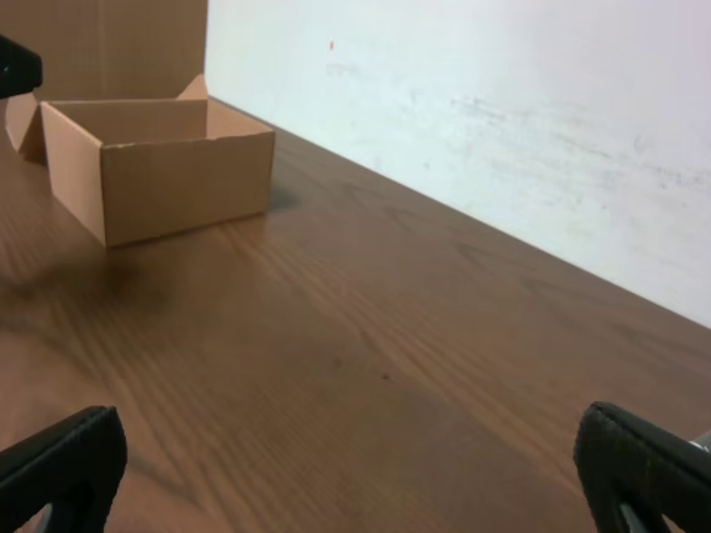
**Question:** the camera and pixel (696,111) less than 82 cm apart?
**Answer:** Yes

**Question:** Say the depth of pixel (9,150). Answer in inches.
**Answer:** The estimated depth of pixel (9,150) from the camera is 23.1 in.

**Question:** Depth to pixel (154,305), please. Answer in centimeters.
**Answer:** Measured from the camera, pixel (154,305) is 38.6 cm away.

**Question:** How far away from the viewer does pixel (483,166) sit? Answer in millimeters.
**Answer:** The distance between the lens and pixel (483,166) is 660 mm.

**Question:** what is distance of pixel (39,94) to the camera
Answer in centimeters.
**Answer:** In camera coordinates, pixel (39,94) has a depth of 80.5 cm.

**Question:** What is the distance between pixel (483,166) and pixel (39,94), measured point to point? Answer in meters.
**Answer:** Between pixel (483,166) and pixel (39,94), the distance is 0.750 m.

